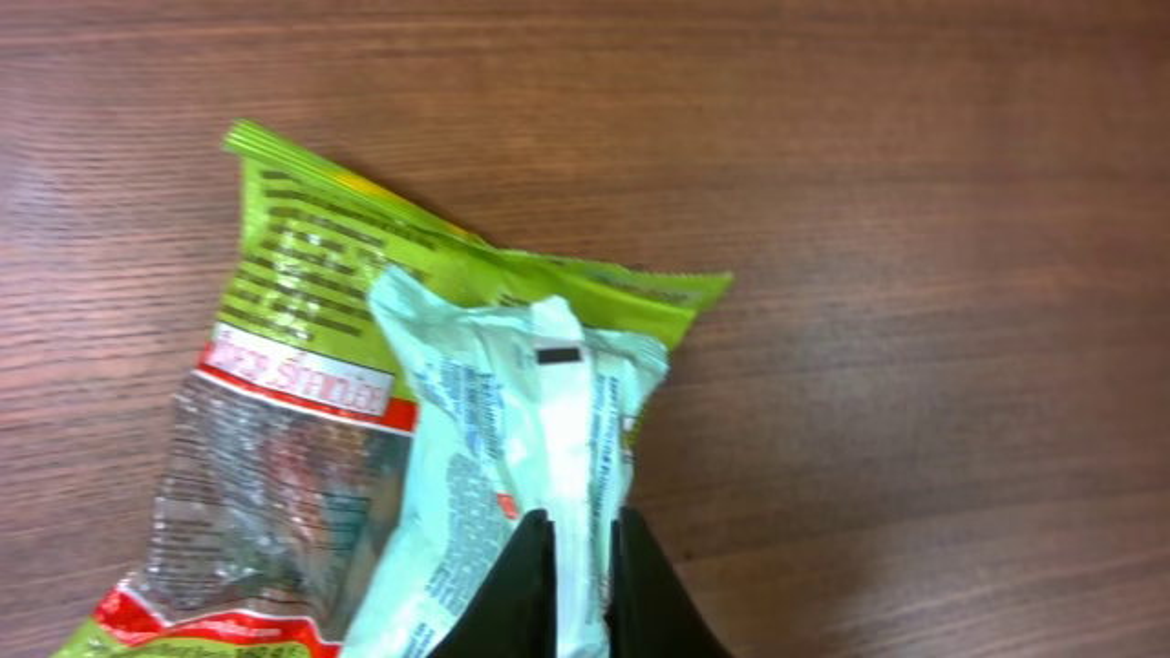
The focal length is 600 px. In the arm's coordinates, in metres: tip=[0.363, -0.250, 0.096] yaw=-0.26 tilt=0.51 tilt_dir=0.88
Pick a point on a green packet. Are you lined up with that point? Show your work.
Green packet: at (278, 501)
Going straight down, the gripper lands at: (580, 541)
Error right in the image ≈ -0.064 m
Error up in the image ≈ -0.012 m (as if seen from straight overhead; perspective puts the point's pixel above the landing spot)
Image right, in the arm's axes = (cos(yaw), sin(yaw)) = (cos(-0.26), sin(-0.26)) = (0.966, -0.257)
Image up, in the arm's axes = (-sin(yaw), cos(yaw)) = (0.257, 0.966)
Move = error right * image right + error up * image up = -0.064 * (0.966, -0.257) + (-0.012) * (0.257, 0.966) = (-0.065, 0.005) m
New position = tip + move = (0.363, -0.250) + (-0.065, 0.005) = (0.298, -0.245) m
Distance to move = sqrt((-0.065)^2 + 0.005^2) = 0.065 m
Lined up (within 0.02 m)? 0.065 >= 0.02, so no
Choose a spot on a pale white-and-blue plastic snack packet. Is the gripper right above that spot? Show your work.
Pale white-and-blue plastic snack packet: at (534, 384)
Going straight down, the gripper lands at: (580, 541)
Error right in the image ≈ -0.004 m
Error up in the image ≈ 0.023 m
Image right, in the arm's axes = (cos(yaw), sin(yaw)) = (cos(-0.26), sin(-0.26)) = (0.966, -0.257)
Image up, in the arm's axes = (-sin(yaw), cos(yaw)) = (0.257, 0.966)
Move = error right * image right + error up * image up = -0.004 * (0.966, -0.257) + 0.023 * (0.257, 0.966) = (0.002, 0.023) m
New position = tip + move = (0.363, -0.250) + (0.002, 0.023) = (0.365, -0.227) m
Distance to move = sqrt(0.002^2 + 0.023^2) = 0.023 m
Lined up (within 0.02 m)? 0.023 >= 0.02, so no
